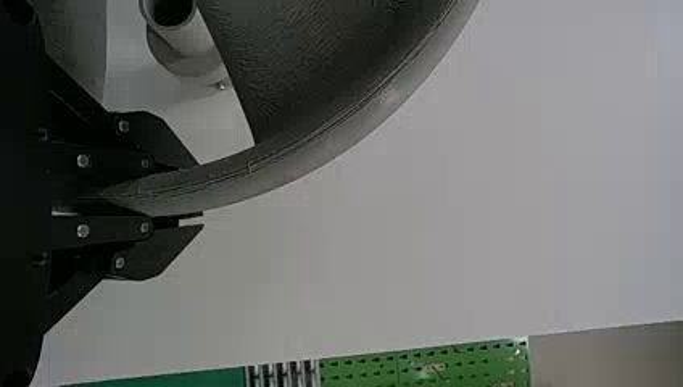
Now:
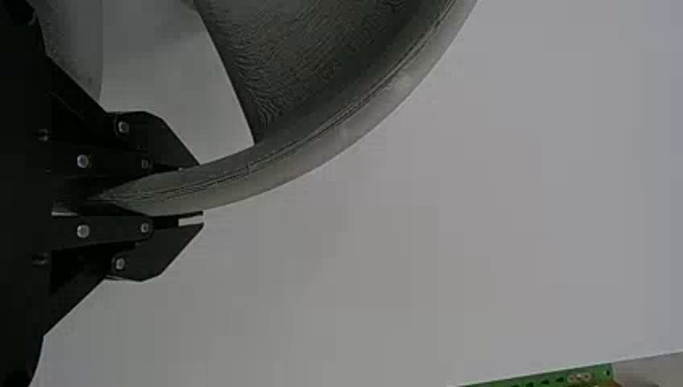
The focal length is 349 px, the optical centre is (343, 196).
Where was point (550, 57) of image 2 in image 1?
[432, 145]
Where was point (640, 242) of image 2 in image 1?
[482, 270]
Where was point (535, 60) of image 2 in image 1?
[423, 146]
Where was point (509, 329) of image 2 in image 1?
[393, 322]
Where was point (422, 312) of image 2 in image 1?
[336, 306]
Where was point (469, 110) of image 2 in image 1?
[378, 174]
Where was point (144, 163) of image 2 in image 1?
on the gripper
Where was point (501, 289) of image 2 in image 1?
[390, 294]
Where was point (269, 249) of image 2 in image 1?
[236, 256]
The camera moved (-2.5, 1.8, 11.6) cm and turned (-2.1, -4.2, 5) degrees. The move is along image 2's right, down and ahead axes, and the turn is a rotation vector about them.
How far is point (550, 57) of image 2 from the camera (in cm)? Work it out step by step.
Same point in image 1: (432, 145)
Lens distortion: small
Corrected for the turn = (432, 145) rotated by (2.1, 4.2, -5) degrees = (455, 122)
Disparity in x = 455 - 550 = -95 px
Pixels from centre = 455 - 343 = 112 px
Depth = (focal length · move right - pixels from centre · move ahead) / disparity = (349 · (-2.5) - 112 · 11.6) / (-95) = (-872.5 - 1299.2) / (-95) = -2171.7 / (-95) = 22.9 cm
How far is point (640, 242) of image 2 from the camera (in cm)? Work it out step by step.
Same point in image 1: (482, 270)
Lens distortion: small
Corrected for the turn = (482, 270) rotated by (2.1, 4.2, -5) degrees = (517, 245)
Disparity in x = 517 - 640 = -123 px
Pixels from centre = 517 - 343 = 174 px
Depth = (focal length · move right - pixels from centre · move ahead) / disparity = (349 · (-2.5) - 174 · 11.6) / (-123) = (-872.5 - 2018.4) / (-123) = -2890.9 / (-123) = 23.5 cm
